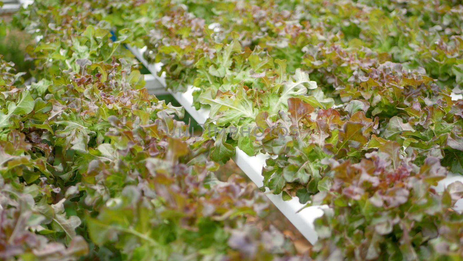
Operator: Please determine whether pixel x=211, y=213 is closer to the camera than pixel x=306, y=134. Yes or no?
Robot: Yes.
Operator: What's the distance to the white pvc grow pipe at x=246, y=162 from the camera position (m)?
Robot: Approximately 1.34 metres.
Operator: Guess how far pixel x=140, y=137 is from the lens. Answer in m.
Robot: Approximately 1.17 metres.
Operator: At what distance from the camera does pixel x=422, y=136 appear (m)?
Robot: Approximately 1.32 metres.
